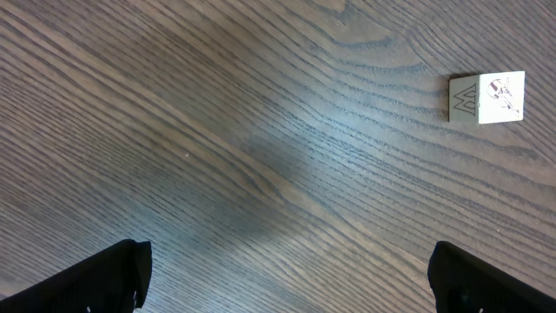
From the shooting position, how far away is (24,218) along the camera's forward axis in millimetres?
190

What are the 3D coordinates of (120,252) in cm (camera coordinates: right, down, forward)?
(-4.7, 2.8, 8.2)

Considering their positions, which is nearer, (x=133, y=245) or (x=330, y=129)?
(x=133, y=245)

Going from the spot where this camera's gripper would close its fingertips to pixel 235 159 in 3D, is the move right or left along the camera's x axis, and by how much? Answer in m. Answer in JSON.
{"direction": "left", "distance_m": 0.029}

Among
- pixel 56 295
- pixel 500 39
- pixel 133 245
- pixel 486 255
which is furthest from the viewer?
pixel 486 255

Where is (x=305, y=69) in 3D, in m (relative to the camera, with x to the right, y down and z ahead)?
(0.018, -0.060, 0.194)

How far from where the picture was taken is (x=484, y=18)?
199 millimetres

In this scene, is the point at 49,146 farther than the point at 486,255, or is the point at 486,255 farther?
the point at 486,255

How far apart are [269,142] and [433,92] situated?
12.4cm

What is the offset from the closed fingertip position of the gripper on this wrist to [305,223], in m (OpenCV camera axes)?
(0.020, 0.015, 0.113)

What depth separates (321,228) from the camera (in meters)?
0.210

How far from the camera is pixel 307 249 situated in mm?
211

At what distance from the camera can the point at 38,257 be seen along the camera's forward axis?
19.5cm

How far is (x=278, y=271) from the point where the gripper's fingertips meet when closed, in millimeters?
127

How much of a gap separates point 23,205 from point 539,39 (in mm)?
383

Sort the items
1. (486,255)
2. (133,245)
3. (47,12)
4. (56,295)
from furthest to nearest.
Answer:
1. (486,255)
2. (47,12)
3. (133,245)
4. (56,295)

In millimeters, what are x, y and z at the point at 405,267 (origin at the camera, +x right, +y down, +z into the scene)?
(99, 87, 220)

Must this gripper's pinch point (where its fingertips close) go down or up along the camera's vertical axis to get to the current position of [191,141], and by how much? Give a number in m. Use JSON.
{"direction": "up", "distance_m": 0.044}

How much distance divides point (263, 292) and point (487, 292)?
173 mm

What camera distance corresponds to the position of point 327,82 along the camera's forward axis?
0.644 feet

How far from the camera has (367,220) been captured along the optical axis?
0.696 ft

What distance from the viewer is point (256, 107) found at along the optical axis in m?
0.194

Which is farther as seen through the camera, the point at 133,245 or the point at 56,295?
the point at 133,245

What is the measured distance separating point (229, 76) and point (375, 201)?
0.454 ft

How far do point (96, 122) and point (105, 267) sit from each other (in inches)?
5.66

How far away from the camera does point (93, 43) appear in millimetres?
180

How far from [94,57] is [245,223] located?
0.149 m
